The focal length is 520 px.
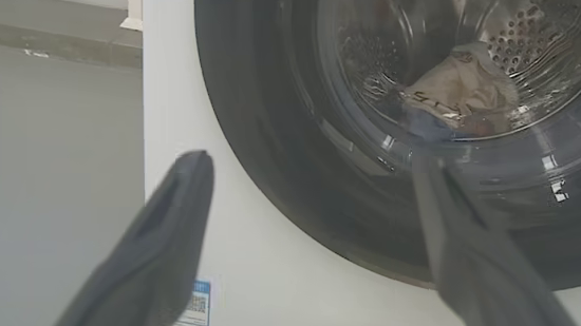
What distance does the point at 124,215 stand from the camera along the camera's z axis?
0.881 meters

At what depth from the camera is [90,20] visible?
136.0cm

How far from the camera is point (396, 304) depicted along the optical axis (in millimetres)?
569

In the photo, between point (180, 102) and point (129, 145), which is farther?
point (129, 145)

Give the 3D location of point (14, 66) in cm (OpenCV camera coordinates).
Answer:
(-68.5, -24.0, 129.9)

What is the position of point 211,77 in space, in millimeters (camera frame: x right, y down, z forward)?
(-65, -72, 433)

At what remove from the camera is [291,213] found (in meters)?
0.486

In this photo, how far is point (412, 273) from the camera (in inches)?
19.42

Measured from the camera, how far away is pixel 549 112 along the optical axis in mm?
484

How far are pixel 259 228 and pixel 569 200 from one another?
29.7 cm

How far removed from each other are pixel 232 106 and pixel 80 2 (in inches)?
46.76

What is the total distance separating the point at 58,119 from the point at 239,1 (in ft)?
2.798

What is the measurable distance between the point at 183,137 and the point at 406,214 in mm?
221

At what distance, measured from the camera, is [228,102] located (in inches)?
17.36

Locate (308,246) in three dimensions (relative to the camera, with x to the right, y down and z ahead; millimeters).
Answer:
(20, 86, 544)

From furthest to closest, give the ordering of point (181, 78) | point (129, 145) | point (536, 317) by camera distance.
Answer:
point (129, 145) → point (181, 78) → point (536, 317)

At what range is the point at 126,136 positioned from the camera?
42.70 inches

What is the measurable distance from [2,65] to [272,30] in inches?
44.84

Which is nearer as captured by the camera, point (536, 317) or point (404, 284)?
point (536, 317)

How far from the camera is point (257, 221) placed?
0.538 m

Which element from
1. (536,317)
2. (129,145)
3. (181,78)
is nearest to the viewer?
(536,317)

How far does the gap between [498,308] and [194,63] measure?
416mm

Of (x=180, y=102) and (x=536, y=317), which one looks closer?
(x=536, y=317)
